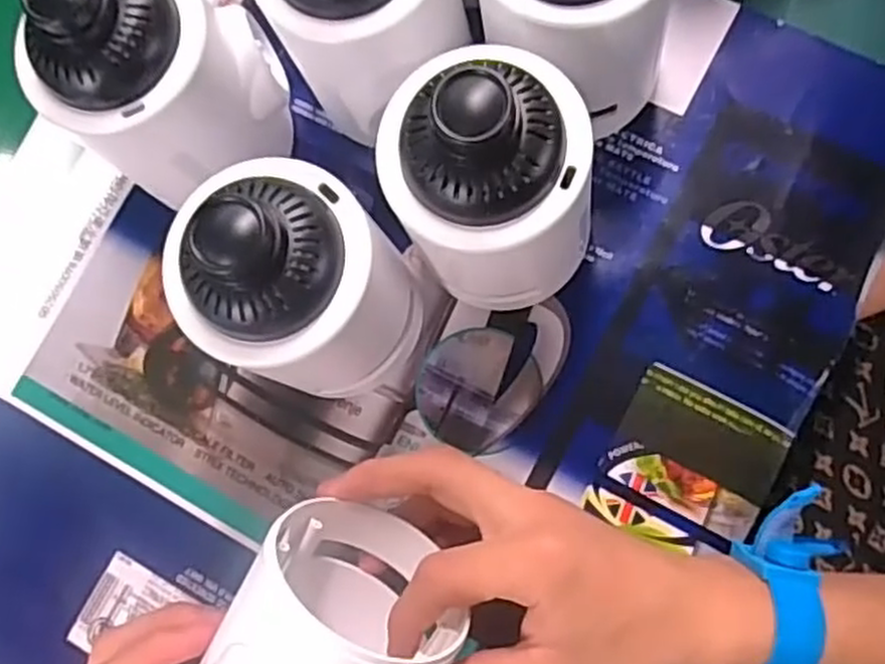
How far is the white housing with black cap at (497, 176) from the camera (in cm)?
29.5
